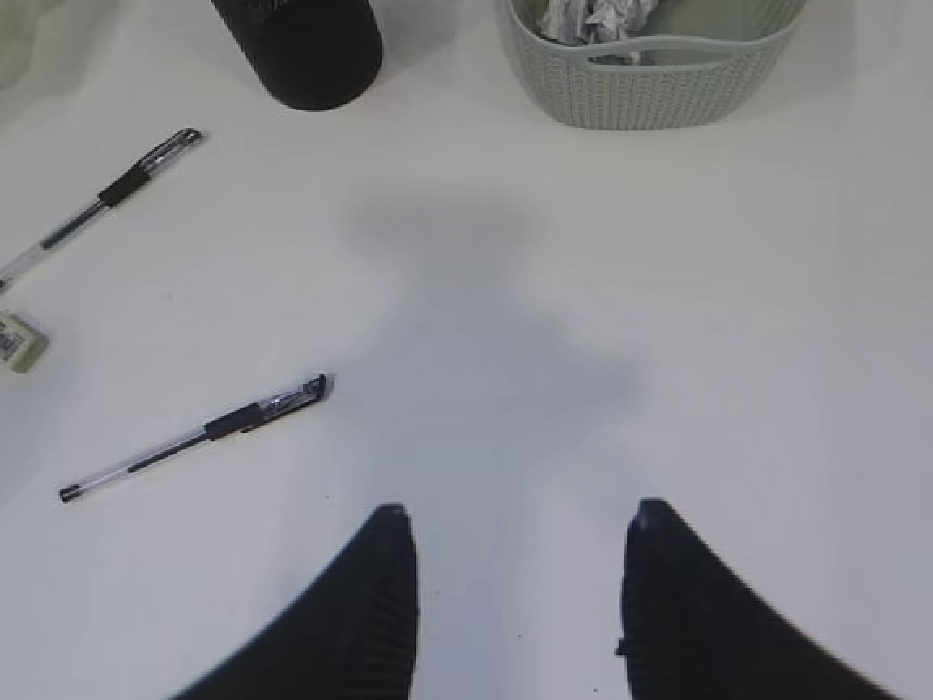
How far in front of the end effector tip, along its axis, is the pen at pixel x=279, y=405? (Unit: centimeters) 28.4
Next target the basket at pixel x=707, y=52: what gripper-frame move gets the fingertips there? (Unit: centimeters) Use signs: + is left and down and forward. -10.2, -4.7, +32.0
Distance, please: fingertips to the eraser. (Unit: centimeters) 42.5
how much do we shift the wrist sideways to center the fingers on the pen at pixel x=279, y=405
(Unit: centimeters) Use signs: + is left. +12.1
